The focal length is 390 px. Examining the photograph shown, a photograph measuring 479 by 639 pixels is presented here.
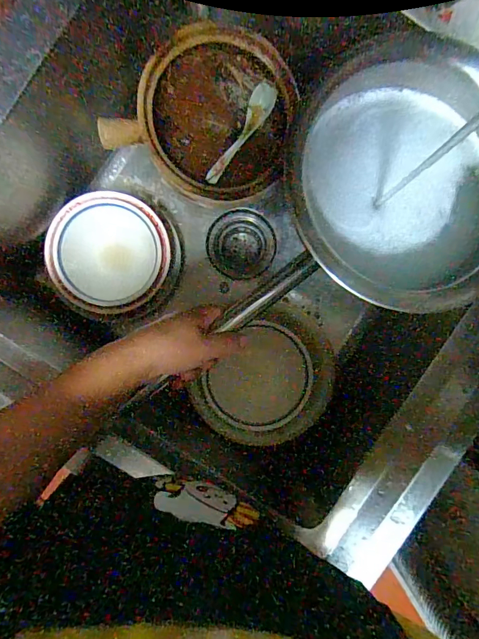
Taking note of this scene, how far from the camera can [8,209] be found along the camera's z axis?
1.539 feet

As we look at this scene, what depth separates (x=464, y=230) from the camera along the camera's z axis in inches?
17.17

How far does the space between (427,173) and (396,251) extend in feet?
0.296

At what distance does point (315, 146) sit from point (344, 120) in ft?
0.149

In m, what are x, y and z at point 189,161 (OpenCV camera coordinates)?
(-0.075, -0.235, 0.587)

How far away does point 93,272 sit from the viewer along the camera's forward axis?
58.2cm

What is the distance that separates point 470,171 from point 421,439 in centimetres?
30.0

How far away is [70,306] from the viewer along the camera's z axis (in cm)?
57.0

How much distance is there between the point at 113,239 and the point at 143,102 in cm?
19.1

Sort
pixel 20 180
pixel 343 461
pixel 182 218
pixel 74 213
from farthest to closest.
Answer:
pixel 182 218 → pixel 74 213 → pixel 20 180 → pixel 343 461

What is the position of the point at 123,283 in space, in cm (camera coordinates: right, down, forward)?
(-17.8, -5.5, 60.7)

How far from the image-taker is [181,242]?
0.625m

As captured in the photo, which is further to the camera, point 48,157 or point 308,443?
point 48,157

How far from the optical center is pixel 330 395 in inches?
17.66

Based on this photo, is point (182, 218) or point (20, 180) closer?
point (20, 180)

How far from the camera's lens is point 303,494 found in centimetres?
40.5

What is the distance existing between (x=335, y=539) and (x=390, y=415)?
0.457 feet

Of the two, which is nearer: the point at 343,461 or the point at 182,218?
the point at 343,461

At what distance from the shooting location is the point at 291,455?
0.422 metres

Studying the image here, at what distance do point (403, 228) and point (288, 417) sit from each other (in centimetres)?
25.0

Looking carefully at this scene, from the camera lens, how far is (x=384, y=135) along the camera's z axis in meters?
0.440

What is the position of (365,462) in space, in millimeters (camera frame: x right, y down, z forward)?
(133, 150, 416)

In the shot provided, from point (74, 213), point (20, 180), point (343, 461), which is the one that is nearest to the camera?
point (343, 461)
